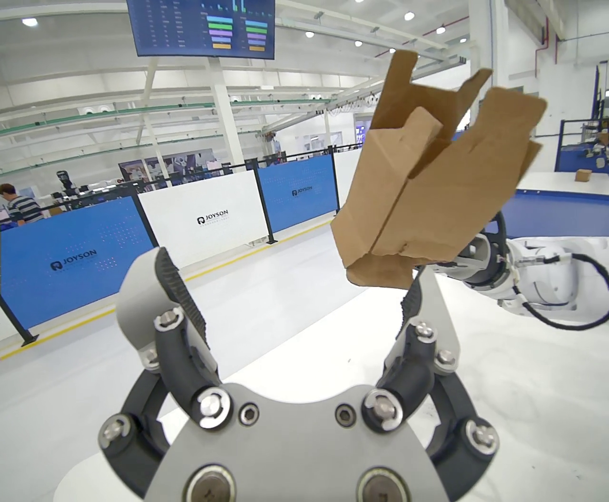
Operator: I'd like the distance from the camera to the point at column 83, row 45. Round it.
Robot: 3.1 m.
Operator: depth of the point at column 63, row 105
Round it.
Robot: 3.7 m.
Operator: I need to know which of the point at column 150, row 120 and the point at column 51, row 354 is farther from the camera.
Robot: The point at column 150, row 120.
